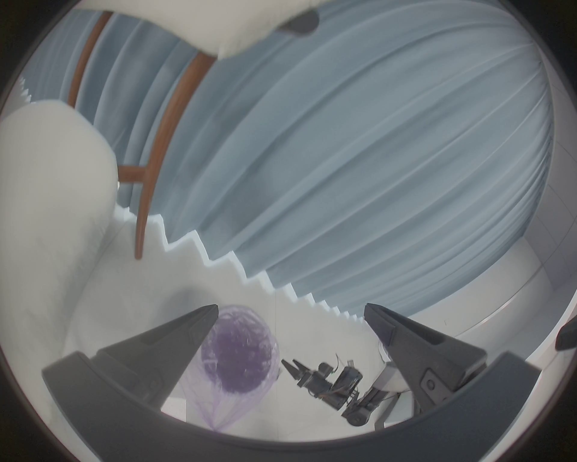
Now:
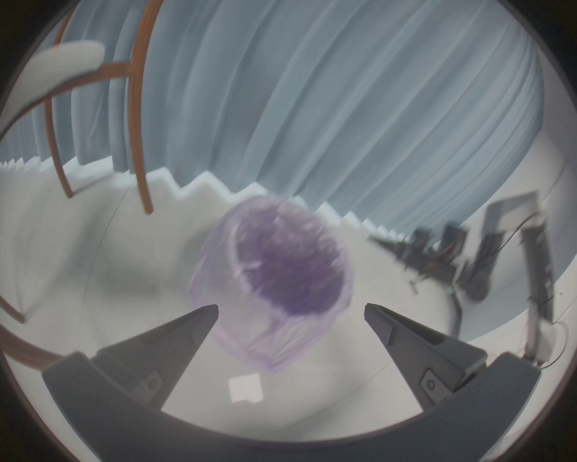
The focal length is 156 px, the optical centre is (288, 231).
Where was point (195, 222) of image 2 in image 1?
[173, 278]
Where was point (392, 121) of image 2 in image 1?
[360, 246]
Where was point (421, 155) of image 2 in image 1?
[383, 266]
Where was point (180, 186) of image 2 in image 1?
[170, 241]
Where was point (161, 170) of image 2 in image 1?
[156, 216]
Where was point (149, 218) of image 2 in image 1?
[136, 263]
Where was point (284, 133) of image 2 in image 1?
[268, 230]
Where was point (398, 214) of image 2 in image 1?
[354, 301]
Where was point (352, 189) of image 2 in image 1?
[314, 279]
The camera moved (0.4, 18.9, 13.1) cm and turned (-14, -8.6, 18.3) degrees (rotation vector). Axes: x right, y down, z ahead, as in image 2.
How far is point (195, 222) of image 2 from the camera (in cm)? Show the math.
In image 1: (173, 278)
Lens distortion: too large to triangulate
Depth ≈ 44.8 cm
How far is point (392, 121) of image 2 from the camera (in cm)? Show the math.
In image 1: (360, 246)
Lens distortion: too large to triangulate
Depth ≈ 40.1 cm
